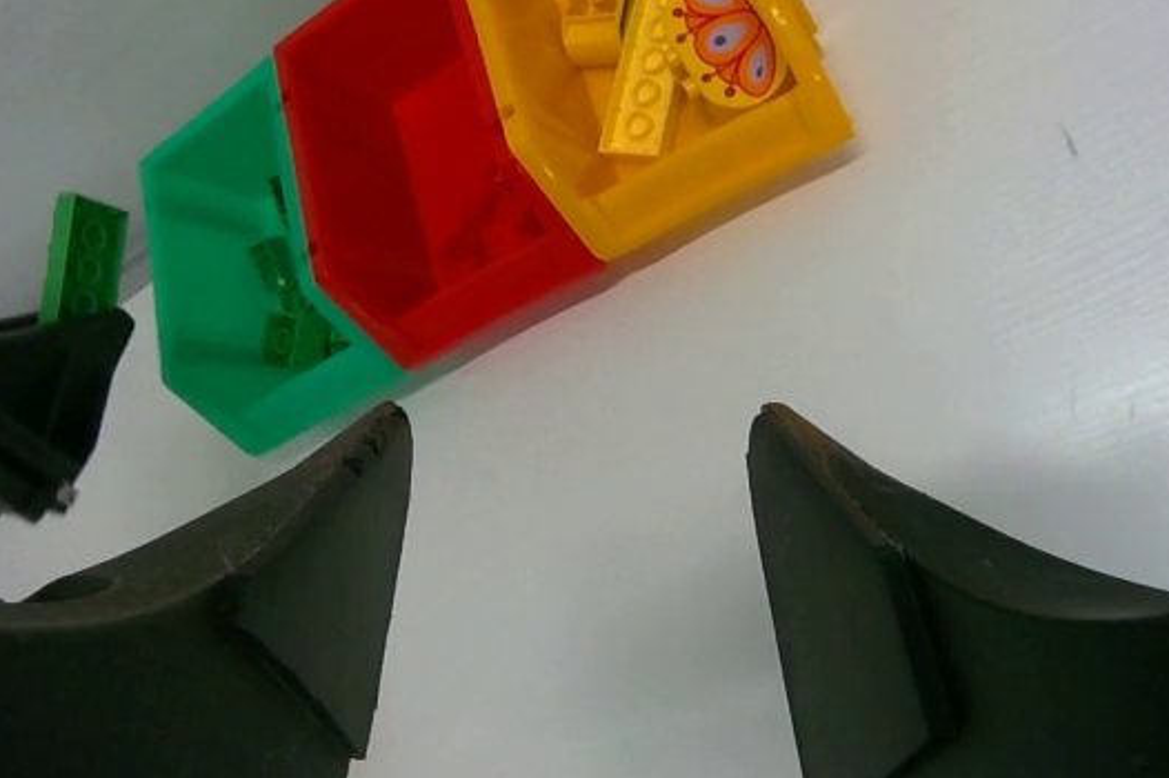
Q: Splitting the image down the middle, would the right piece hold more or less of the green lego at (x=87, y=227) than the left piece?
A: Less
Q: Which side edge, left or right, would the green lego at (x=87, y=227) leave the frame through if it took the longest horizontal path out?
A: Right
